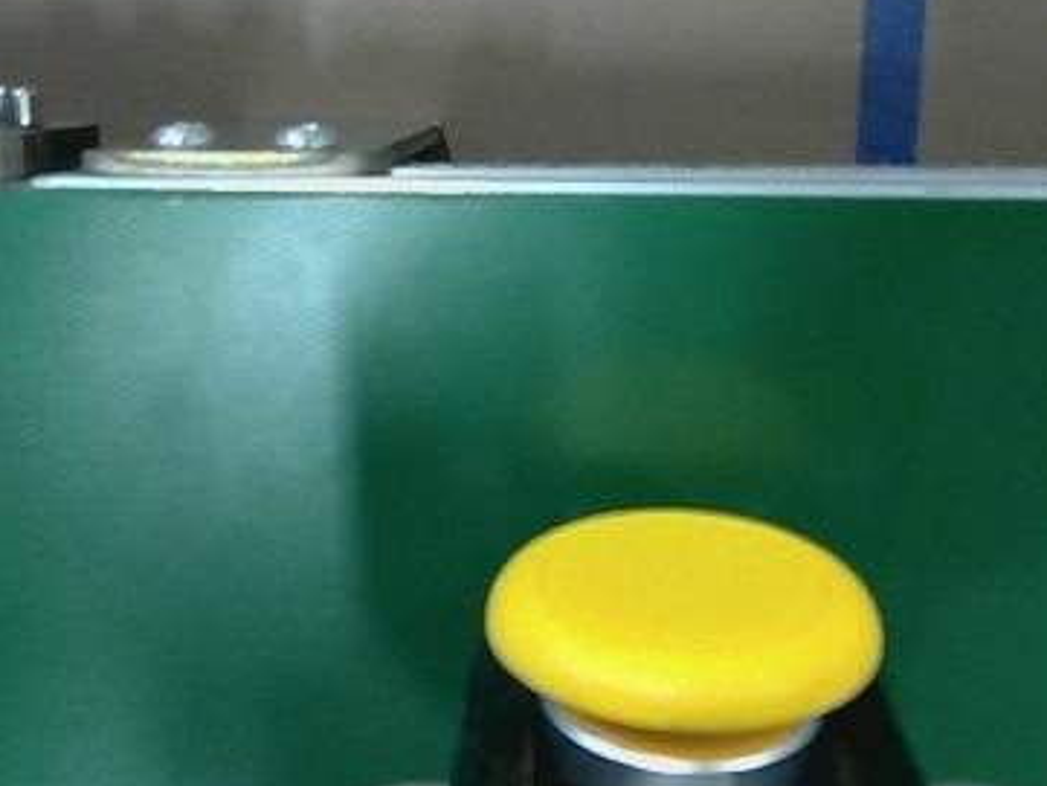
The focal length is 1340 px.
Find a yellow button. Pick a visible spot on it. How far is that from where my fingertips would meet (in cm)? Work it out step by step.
Where the fingertips would meet: pixel (689, 725), depth ≈ 16.0 cm
Yellow button: pixel (683, 622), depth ≈ 12.7 cm
Forward = object depth − fingertip depth = 12.7 − 16.0 = -3.3 cm
Right of the fingertips ≈ -0.3 cm
Down from the fingertips ≈ -2.2 cm
Total distance = √(forward² + right² + down²) = √((-3.3)² + (-0.3)² + (-2.2)²) = 4.0 cm
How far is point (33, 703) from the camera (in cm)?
16.8
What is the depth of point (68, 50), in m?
0.222
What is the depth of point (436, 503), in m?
0.162
